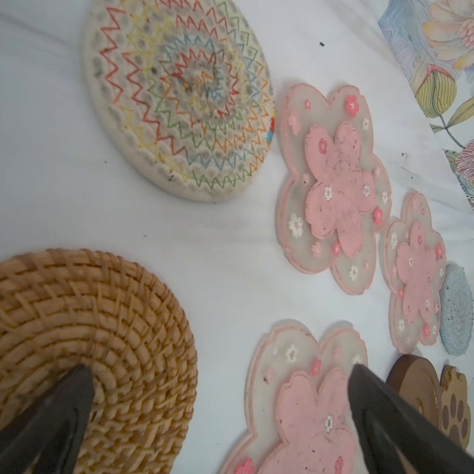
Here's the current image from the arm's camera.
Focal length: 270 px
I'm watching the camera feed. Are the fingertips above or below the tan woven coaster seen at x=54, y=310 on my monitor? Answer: Below.
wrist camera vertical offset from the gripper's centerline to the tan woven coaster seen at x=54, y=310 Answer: 0.023 meters up.
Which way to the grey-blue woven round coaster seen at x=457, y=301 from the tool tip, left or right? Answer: Right.
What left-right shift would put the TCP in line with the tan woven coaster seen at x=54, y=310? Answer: 0.056 meters to the left.
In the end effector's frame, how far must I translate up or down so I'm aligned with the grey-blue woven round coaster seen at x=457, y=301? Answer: 0.136 meters down.
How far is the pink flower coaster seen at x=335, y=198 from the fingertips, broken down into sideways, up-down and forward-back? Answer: 0.089 meters to the right, then 0.018 meters up, then 0.126 meters forward.
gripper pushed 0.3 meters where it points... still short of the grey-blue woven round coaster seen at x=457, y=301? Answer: Nope.
